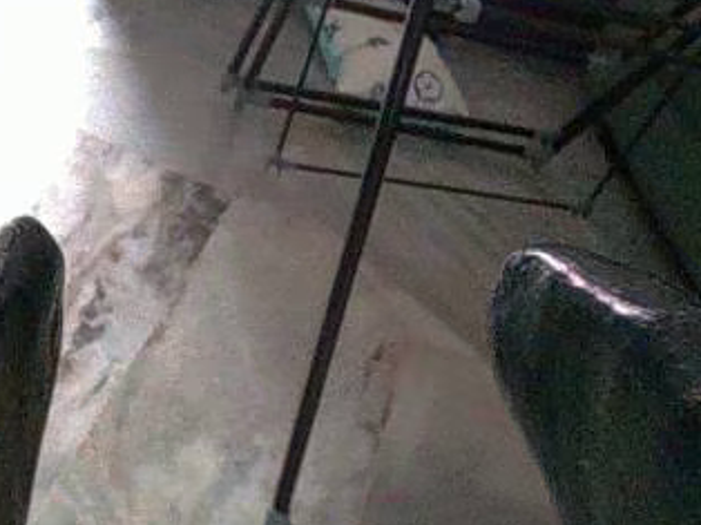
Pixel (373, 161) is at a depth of 76.0 cm.
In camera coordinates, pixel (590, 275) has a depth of 9.2 cm.
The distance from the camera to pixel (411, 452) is 104.5 cm.
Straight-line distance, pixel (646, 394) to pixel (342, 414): 98.5 cm.
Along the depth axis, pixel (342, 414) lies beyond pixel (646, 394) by 97.1 cm.
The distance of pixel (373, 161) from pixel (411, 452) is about 41.3 cm.
